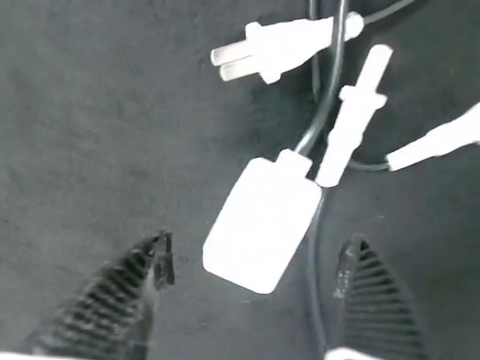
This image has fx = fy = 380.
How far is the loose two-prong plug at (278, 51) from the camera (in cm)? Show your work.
Actual span ≈ 4.0 cm
Opposite edges: (211, 56), (323, 48)
Span in the image = √((323 − 211)² + (56 − 48)²) = 112 px
Depth = focal length × actual span / span in the image = 380 × 4.0 / 112 = 13.6 cm
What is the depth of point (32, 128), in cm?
15.6
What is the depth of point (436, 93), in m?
0.150
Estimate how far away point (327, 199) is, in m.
0.163
